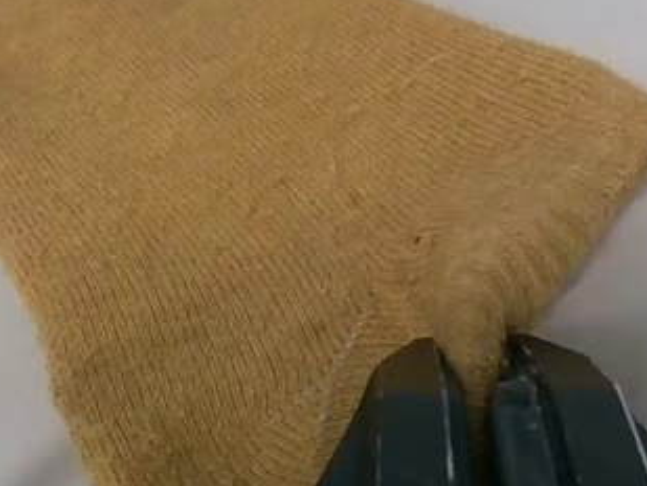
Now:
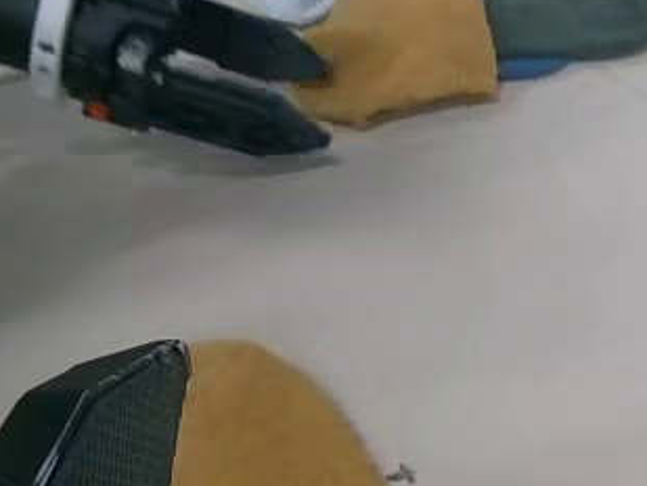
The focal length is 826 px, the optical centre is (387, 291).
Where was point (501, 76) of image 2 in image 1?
out of view
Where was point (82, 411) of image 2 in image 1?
on the gripper
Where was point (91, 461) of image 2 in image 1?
on the gripper
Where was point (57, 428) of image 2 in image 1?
on the gripper
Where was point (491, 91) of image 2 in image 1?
out of view
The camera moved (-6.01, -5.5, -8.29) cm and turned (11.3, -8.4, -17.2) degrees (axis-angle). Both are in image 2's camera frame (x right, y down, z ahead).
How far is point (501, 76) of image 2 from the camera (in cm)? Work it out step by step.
Match in image 1: out of view, so can't triangulate
Depth ~ 38.8 cm
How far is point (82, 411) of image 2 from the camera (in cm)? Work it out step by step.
Match in image 1: it moves with the camera, so can't triangulate
Depth ~ 7.4 cm
